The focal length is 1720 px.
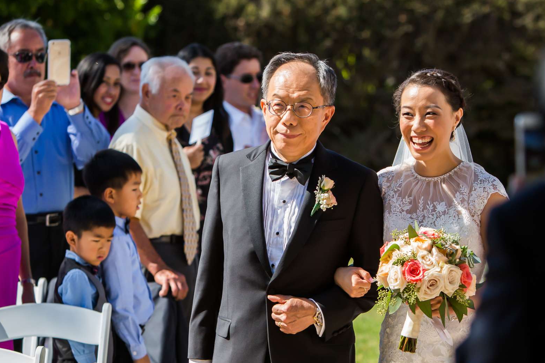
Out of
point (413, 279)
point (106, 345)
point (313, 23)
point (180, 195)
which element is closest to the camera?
point (413, 279)

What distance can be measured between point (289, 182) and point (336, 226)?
1.03 ft

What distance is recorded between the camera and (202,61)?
14587 millimetres

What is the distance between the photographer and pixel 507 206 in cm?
297

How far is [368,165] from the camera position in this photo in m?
29.3

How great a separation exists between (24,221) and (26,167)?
1300mm

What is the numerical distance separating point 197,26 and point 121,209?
60.0 feet

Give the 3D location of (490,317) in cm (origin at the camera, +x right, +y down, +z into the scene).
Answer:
(36, 23, 286)

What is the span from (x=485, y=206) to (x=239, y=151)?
1.26m

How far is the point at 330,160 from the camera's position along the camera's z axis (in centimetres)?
753

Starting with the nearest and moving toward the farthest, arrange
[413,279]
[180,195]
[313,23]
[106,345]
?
[413,279] → [106,345] → [180,195] → [313,23]

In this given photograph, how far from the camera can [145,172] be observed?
11216 mm

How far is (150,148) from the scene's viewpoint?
11391 millimetres

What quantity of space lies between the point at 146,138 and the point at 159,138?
15 centimetres

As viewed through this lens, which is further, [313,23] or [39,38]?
[313,23]

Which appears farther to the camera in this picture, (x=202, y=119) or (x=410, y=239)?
(x=202, y=119)

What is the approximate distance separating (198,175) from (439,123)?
498 cm

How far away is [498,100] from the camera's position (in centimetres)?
2718

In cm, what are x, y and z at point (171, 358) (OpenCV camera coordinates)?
(-65, 115, 1114)

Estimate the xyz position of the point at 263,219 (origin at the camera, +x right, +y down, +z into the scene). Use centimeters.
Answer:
(-4, 17, 740)

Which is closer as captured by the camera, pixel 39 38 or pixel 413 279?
pixel 413 279

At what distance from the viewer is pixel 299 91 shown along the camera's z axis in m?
7.38

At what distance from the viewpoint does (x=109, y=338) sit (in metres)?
9.02
